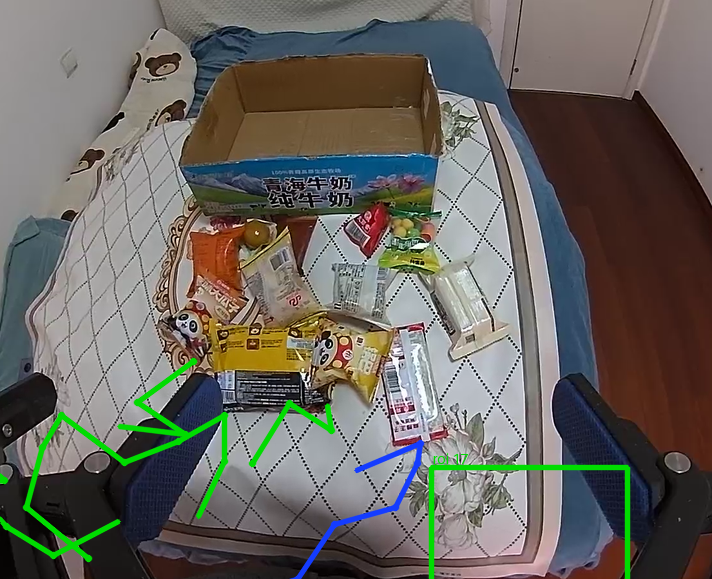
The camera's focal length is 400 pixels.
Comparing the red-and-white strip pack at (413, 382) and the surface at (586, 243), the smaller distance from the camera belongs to the red-and-white strip pack at (413, 382).
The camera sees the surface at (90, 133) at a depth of 1239 millimetres.
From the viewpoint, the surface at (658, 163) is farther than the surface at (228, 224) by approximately 1004 millimetres.
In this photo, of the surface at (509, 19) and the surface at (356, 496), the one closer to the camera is the surface at (356, 496).
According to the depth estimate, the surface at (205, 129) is 551 millimetres from the camera.
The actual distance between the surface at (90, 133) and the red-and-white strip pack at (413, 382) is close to 1566 millimetres.
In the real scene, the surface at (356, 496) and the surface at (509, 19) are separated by 2130 millimetres, point to point.
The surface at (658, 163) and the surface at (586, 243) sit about 819 millimetres from each other.
